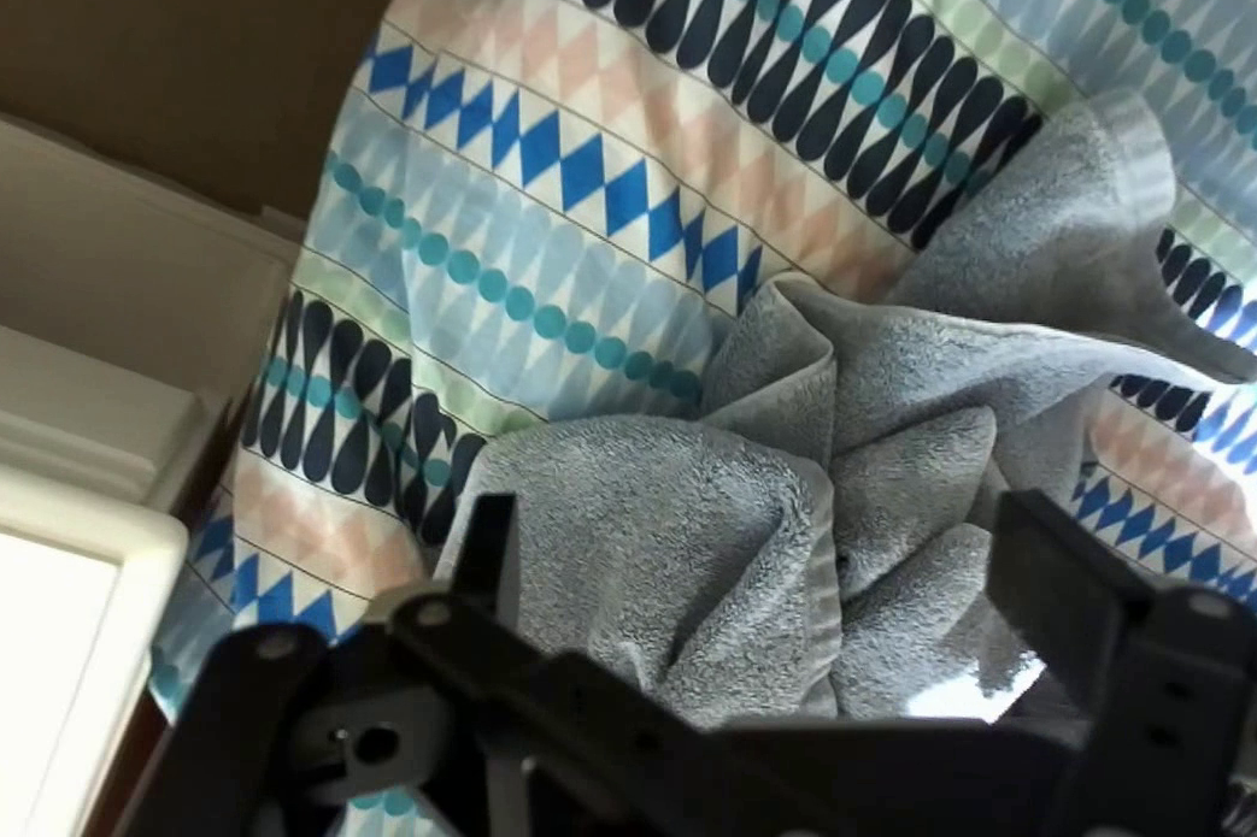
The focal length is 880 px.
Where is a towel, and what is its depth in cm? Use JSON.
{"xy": [756, 540], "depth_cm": 43.6}
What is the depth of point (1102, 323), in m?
0.487
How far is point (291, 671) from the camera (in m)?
0.102
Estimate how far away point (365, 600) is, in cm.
45.8
